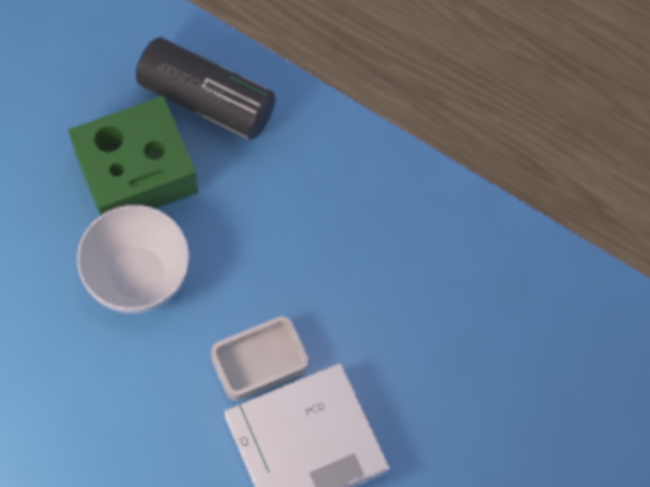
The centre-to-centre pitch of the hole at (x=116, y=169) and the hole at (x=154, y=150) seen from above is 4 centimetres.
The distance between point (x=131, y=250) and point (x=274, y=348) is 17 centimetres.
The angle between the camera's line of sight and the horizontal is 69 deg.
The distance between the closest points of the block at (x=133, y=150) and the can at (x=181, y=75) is 1 centimetre.
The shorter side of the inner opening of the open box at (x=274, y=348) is 5 centimetres.
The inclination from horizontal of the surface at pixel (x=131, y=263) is 0 deg.
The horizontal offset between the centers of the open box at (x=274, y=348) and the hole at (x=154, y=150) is 22 centimetres.
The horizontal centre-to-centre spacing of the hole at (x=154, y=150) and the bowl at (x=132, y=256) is 11 centimetres.
